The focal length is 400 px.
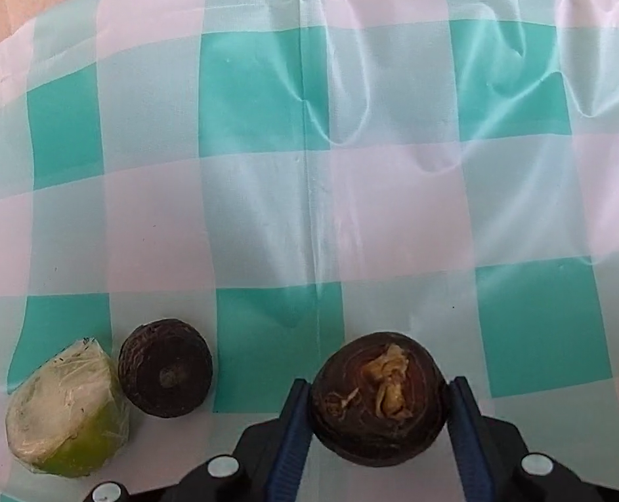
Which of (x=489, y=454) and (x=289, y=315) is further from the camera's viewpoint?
(x=289, y=315)

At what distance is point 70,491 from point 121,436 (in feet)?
0.145

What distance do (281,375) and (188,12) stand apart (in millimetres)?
165

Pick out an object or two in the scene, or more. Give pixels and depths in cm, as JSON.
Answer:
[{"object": "checked tablecloth", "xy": [398, 201], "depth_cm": 16.9}]

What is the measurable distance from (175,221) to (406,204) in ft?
0.334

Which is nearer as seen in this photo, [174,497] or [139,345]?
[174,497]

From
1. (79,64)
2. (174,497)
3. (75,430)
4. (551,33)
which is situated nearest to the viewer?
(174,497)

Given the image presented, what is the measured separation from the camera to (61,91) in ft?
0.559

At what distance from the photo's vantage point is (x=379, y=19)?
0.505 ft

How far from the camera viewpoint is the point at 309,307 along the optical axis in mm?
173

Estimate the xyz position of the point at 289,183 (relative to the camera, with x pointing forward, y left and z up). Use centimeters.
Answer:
(17.2, 0.9, 2.9)

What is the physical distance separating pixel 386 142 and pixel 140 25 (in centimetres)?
12.9

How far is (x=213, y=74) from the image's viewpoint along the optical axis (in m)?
0.161

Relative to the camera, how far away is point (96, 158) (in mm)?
177

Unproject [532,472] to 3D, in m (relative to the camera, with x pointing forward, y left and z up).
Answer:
(0.063, -0.043, -0.045)

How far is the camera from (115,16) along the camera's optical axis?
15.5 centimetres

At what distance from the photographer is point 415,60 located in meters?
0.157

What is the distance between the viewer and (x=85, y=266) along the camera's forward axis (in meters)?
0.183
